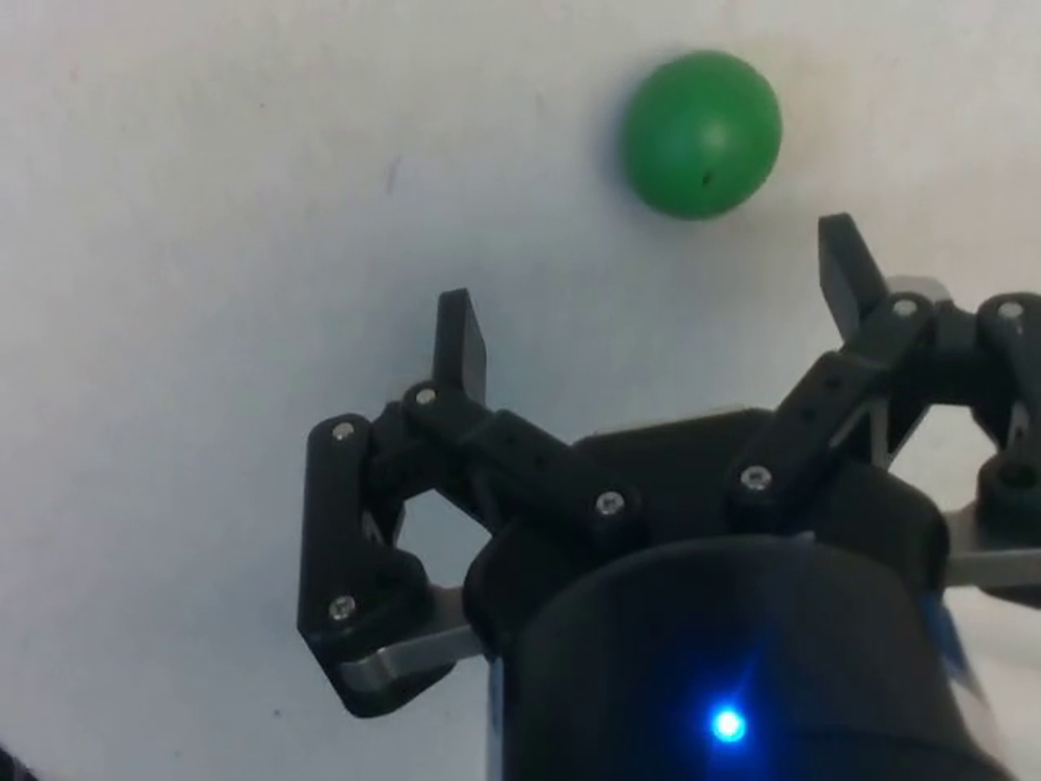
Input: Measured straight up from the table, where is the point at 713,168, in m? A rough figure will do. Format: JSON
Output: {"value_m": 0.04}
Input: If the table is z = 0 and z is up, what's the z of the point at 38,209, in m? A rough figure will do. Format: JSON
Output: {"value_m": 0.00}
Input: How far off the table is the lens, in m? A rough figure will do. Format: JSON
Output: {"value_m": 0.28}
